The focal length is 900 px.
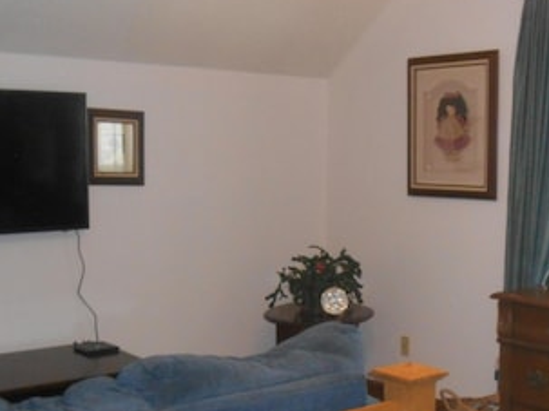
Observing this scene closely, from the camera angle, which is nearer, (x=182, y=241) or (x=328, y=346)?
(x=328, y=346)

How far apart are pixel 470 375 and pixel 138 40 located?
2.48 m

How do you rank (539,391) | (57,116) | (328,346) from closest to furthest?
1. (328,346)
2. (539,391)
3. (57,116)

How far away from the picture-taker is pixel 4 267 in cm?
464

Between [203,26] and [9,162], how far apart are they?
3.98 feet

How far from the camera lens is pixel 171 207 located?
517cm

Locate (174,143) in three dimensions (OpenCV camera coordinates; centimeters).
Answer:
(-54, -33, 517)

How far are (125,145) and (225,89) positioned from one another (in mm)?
727

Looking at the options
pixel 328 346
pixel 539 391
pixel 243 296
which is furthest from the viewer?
pixel 243 296

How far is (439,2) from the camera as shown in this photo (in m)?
4.94

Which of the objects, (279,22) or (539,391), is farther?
(279,22)

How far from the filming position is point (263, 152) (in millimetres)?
5536

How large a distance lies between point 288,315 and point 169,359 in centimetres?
270

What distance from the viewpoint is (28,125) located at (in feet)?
15.0

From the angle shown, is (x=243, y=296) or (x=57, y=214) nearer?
(x=57, y=214)

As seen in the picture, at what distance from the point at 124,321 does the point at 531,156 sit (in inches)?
92.5

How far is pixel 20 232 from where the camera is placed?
4.60 meters

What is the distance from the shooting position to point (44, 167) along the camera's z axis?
4627mm

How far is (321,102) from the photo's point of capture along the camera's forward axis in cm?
579

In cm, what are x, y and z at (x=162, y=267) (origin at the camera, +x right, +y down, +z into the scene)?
(-62, 35, 515)

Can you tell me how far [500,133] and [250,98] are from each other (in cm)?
159

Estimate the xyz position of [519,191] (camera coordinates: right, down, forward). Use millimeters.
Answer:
(1189, -76, 4313)

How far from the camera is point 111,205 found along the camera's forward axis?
16.2 feet
